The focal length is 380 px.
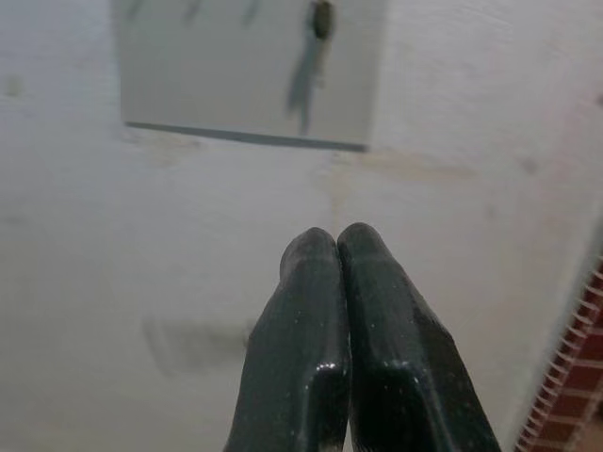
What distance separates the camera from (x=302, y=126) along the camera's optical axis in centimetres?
38.4

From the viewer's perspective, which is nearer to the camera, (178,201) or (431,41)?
(431,41)

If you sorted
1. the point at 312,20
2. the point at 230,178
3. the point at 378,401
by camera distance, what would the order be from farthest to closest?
the point at 230,178, the point at 312,20, the point at 378,401

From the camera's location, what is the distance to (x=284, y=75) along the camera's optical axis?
0.36 m

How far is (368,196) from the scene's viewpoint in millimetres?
414

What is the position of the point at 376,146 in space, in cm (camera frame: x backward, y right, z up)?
(-38.9, 7.6, 7.6)

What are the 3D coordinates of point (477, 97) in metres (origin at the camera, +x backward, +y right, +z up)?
(-0.365, 0.168, 0.119)

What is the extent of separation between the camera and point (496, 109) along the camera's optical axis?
1.211 ft

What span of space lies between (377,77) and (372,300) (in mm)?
334

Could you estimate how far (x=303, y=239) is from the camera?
8.8cm

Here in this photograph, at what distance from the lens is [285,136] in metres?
0.39

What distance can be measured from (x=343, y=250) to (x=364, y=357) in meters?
0.03

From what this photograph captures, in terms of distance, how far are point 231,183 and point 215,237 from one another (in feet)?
0.23

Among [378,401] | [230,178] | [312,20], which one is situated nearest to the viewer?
[378,401]

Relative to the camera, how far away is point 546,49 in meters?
0.34

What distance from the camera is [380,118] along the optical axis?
376 mm

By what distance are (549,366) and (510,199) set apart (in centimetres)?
24.0

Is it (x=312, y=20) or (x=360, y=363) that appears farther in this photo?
(x=312, y=20)

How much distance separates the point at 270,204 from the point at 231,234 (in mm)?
60

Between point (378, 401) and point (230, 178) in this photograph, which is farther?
point (230, 178)

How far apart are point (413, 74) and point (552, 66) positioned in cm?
12.7

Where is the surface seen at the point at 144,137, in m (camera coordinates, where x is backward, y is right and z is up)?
(-0.400, -0.165, 0.087)

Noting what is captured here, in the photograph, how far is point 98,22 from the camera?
14.02 inches
